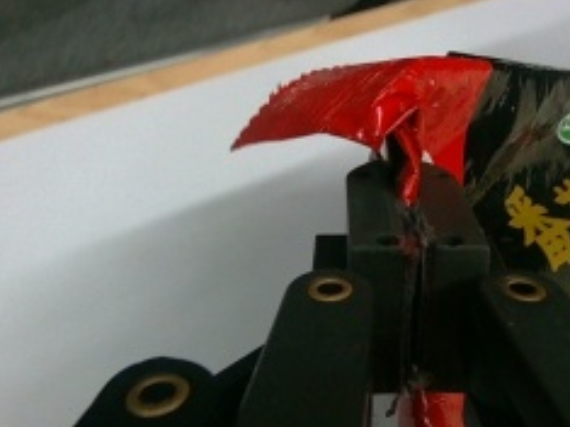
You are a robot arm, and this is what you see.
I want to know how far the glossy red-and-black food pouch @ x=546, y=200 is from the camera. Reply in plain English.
The glossy red-and-black food pouch @ x=546, y=200 sits about 13.1 centimeters away.

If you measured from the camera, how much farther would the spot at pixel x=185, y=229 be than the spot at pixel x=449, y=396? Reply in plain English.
14.2 centimeters more distance.

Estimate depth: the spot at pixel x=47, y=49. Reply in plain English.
117.9 centimeters or so.

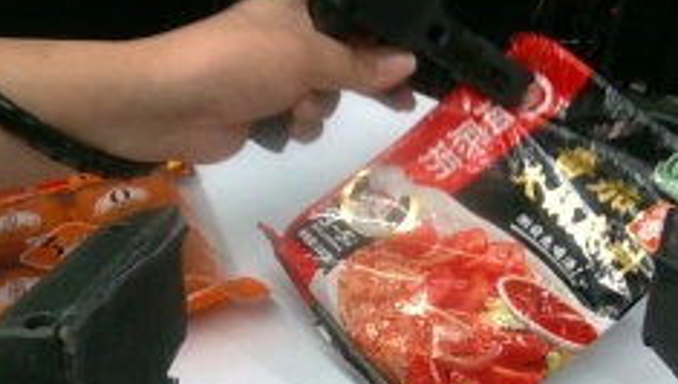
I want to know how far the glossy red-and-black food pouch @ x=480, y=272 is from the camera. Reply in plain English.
The glossy red-and-black food pouch @ x=480, y=272 sits about 30.3 centimeters away.

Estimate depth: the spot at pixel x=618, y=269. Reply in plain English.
29.2 centimeters or so.

